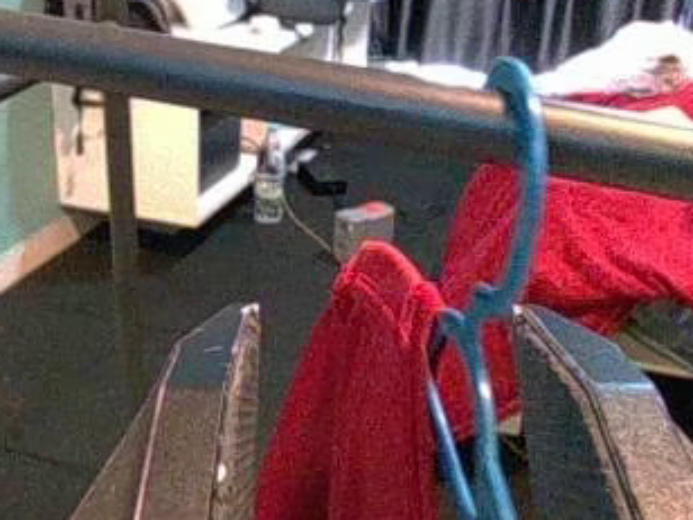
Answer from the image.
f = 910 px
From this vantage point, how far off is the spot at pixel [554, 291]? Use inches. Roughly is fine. 52 inches
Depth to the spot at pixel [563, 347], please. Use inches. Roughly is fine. 4 inches
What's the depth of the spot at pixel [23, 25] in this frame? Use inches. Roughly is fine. 11 inches
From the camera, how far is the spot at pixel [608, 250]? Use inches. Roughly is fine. 52 inches
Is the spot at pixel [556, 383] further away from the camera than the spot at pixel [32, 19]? no
